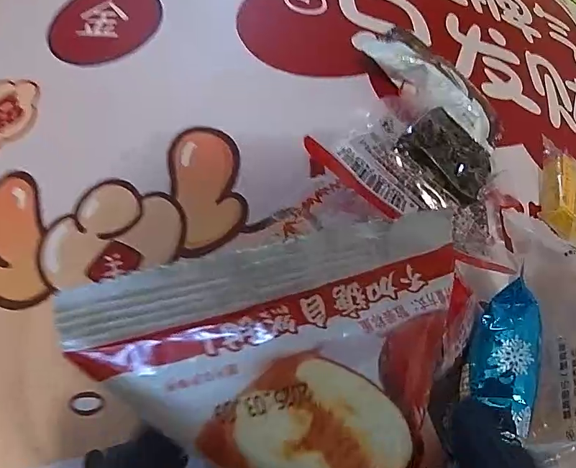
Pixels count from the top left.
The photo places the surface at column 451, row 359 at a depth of 12 cm.
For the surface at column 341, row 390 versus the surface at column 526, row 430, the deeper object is the surface at column 526, row 430.
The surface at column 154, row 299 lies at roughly 8 cm from the camera.
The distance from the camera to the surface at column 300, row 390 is 8 cm.
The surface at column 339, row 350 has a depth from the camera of 8 cm.
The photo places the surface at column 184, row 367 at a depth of 7 cm.
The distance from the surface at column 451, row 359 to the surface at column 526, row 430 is 3 cm.
